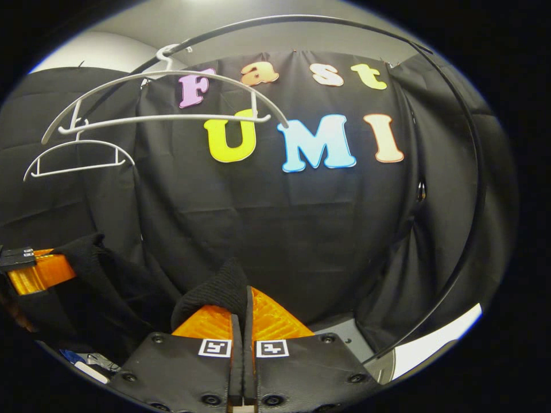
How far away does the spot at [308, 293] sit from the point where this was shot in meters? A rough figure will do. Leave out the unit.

0.86

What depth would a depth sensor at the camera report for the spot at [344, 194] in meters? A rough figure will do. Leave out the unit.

0.81

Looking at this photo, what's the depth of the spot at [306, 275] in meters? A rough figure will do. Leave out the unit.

0.85

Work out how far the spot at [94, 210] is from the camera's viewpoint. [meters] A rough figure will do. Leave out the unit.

0.62

